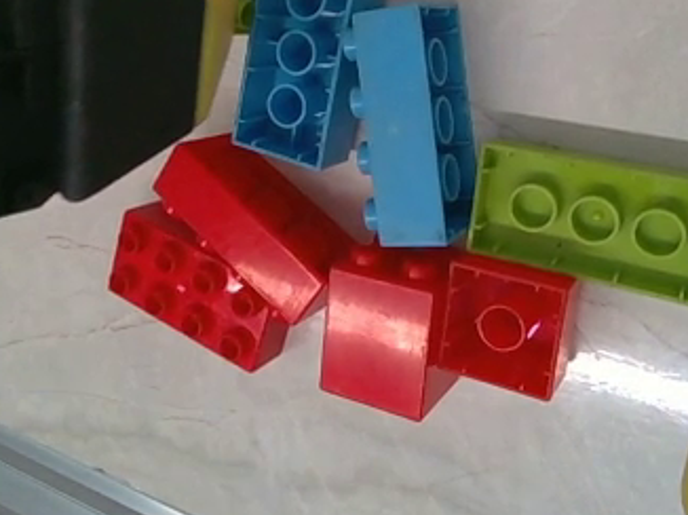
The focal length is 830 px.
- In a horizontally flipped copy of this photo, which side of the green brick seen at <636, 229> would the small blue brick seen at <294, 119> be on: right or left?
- right
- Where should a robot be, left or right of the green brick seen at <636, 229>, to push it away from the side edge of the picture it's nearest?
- right
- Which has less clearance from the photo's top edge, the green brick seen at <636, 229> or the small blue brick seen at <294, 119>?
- the small blue brick
